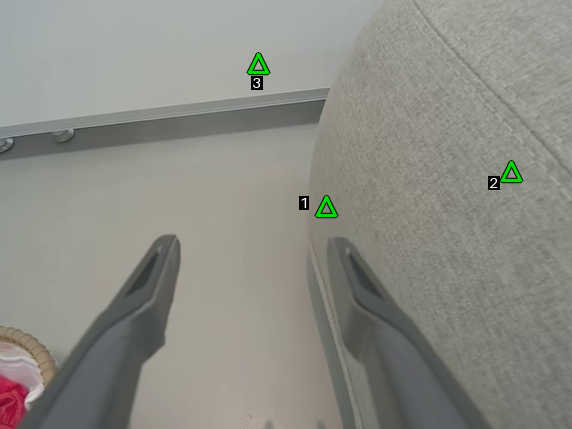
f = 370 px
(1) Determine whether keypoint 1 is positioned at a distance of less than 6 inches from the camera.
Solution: No
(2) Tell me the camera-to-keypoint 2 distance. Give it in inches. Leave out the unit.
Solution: 5.4
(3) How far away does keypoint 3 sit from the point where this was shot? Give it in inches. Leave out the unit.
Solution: 20.6
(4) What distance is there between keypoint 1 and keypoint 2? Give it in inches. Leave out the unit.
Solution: 5.6
